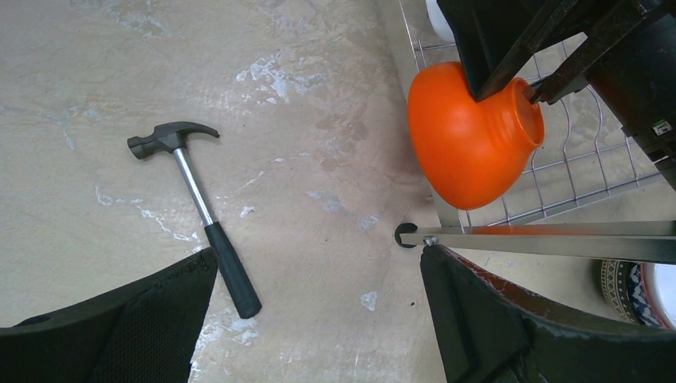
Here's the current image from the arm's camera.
In 3D, how far are the fingertips from the hammer?
(a) 9.5 centimetres
(b) 18.4 centimetres
(c) 35.5 centimetres
b
Does the TCP fall short of the dish rack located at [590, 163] after 12 centimetres along its heading?
(a) Yes
(b) No
a
What lateral offset separates the dish rack from the gripper's fingertips?
(a) 28.4 centimetres right
(b) 28.4 centimetres left
a
